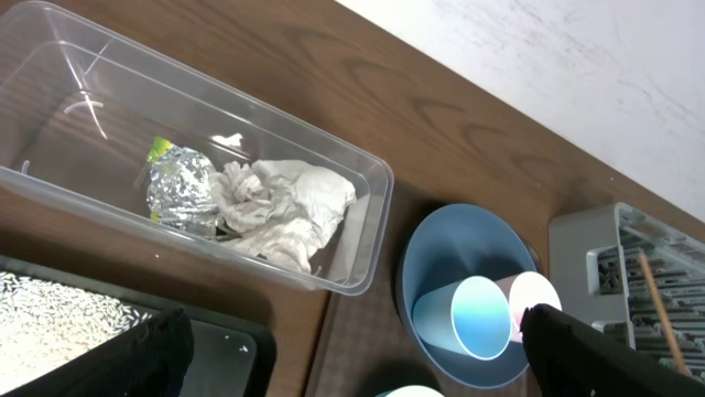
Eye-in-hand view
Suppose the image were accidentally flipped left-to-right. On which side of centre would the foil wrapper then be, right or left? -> right
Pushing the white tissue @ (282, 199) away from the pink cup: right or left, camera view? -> left
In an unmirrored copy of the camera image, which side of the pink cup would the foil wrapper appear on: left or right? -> left
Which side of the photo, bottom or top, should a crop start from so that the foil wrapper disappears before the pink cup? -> top
